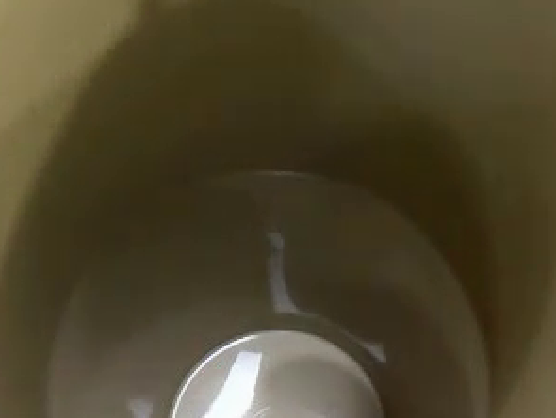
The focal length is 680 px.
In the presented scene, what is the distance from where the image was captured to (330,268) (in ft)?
0.544

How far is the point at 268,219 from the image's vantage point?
0.549 ft

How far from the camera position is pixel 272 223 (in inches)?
6.58

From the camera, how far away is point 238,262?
6.58 inches

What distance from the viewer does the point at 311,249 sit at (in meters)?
0.167

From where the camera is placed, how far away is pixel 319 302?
16.6 cm
